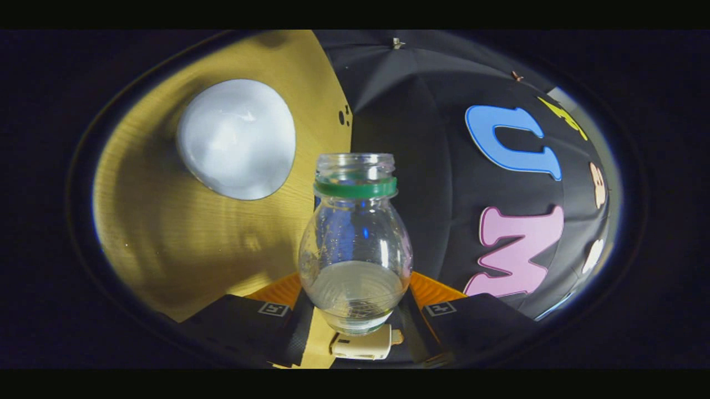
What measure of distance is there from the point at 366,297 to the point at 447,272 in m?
0.43

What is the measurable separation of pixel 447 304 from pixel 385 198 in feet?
0.26

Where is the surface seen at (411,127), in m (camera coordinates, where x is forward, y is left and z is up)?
(0.447, -0.181, 0.313)

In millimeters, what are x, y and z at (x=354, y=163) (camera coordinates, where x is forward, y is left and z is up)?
(72, 1, 25)

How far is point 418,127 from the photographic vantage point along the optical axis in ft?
1.44

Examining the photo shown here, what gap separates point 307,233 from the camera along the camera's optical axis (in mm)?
90

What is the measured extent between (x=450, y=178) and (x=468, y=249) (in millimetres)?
233

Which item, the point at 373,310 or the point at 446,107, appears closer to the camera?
the point at 373,310

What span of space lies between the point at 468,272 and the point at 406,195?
1.072ft

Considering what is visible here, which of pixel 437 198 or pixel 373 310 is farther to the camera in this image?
pixel 437 198

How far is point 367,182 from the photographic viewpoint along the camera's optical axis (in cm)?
7.4

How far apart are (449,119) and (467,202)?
29.9 cm

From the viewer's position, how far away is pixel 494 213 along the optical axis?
338 millimetres

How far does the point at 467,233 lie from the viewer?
1.243ft

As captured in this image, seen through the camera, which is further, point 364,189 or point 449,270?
point 449,270

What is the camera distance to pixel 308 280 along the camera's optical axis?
88 mm

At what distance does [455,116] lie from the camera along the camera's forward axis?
0.35 m

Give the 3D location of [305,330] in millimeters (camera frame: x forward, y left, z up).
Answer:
(76, 32, -86)

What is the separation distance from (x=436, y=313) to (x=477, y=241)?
42.5 centimetres

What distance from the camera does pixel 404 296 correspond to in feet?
0.32

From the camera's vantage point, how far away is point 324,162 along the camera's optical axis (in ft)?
0.25
